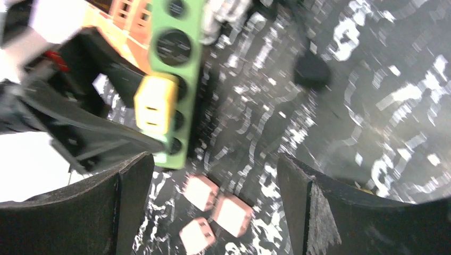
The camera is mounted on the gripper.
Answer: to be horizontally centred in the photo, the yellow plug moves right.
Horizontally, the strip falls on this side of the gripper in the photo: left
